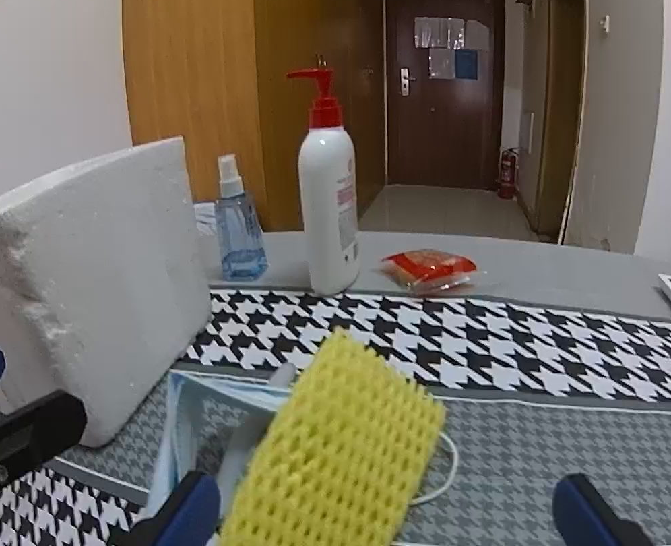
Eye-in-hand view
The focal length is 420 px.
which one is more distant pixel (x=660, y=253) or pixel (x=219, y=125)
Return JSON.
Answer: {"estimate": "pixel (x=219, y=125)"}
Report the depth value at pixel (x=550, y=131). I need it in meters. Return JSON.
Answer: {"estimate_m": 2.31}
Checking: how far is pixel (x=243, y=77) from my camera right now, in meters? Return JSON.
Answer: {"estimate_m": 1.32}
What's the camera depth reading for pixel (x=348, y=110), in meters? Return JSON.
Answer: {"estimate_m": 2.46}
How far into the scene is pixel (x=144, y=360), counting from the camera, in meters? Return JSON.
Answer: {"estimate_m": 0.27}
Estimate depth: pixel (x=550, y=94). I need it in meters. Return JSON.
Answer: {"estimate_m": 2.21}
